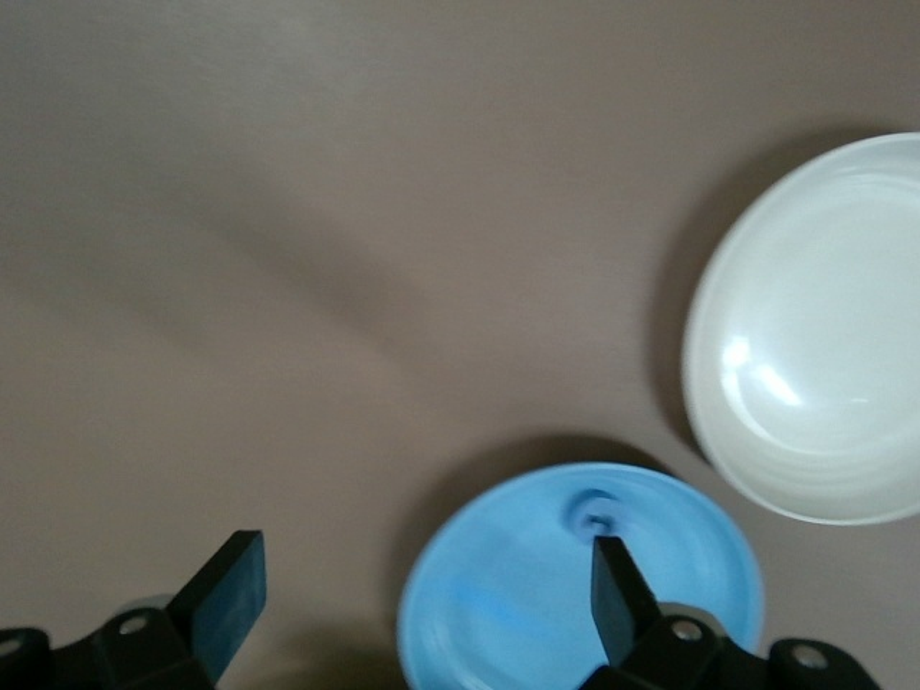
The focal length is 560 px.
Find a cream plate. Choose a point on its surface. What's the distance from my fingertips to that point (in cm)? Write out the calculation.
Where the fingertips would meet: at (429, 561), depth ≈ 16.4 cm
Cream plate: at (802, 341), depth ≈ 29.6 cm
Ahead = object depth - fingertip depth = 29.6 - 16.4 = 13.2 cm
Right of the fingertips ≈ 19.1 cm
Down from the fingertips ≈ -6.7 cm
Total distance = √(ahead² + right² + down²) = √(13.2² + 19.1² + (-6.7)²) = 24.2 cm
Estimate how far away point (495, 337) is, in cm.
29.0
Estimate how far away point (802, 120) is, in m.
0.274
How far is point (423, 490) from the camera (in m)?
0.308
